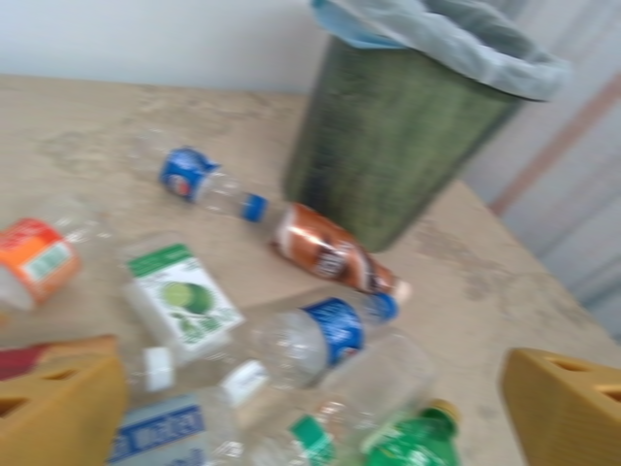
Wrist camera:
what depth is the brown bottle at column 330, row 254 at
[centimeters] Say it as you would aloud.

Thirty-nine centimetres.

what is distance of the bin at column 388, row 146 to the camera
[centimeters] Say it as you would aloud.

Thirty-six centimetres.

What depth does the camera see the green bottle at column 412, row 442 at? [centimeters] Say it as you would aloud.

Thirty centimetres.

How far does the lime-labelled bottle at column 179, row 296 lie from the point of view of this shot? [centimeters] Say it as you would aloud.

Thirty centimetres.

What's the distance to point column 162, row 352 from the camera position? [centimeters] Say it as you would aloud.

Twenty-seven centimetres.

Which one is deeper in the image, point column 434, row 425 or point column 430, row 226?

Point column 430, row 226.

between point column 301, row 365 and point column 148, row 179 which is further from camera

Point column 148, row 179.

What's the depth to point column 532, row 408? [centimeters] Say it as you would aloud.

Eight centimetres.

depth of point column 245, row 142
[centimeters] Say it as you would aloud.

Fifty-five centimetres.

